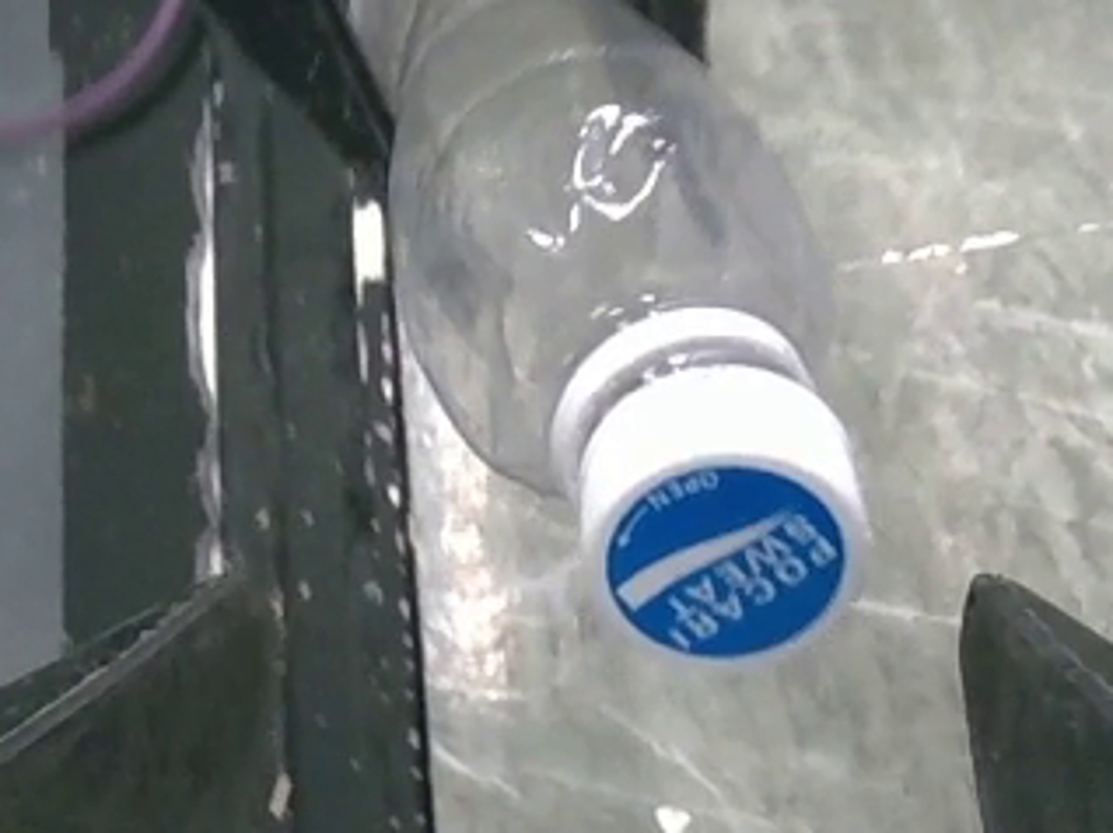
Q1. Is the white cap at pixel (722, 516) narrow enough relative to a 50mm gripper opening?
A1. Yes.

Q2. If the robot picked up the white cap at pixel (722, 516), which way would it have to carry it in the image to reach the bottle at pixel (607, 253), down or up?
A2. Up.

